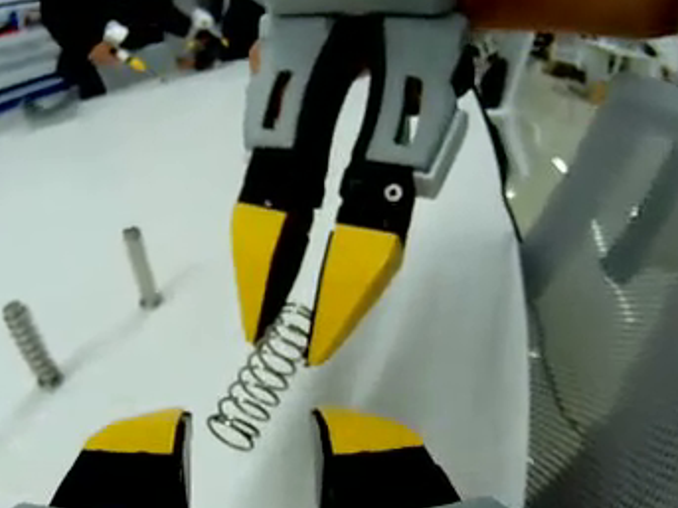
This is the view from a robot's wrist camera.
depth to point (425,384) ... 21.2 centimetres
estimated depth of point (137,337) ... 23.6 centimetres
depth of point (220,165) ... 49.6 centimetres
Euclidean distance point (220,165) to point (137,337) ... 30.9 centimetres
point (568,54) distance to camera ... 400.1 centimetres
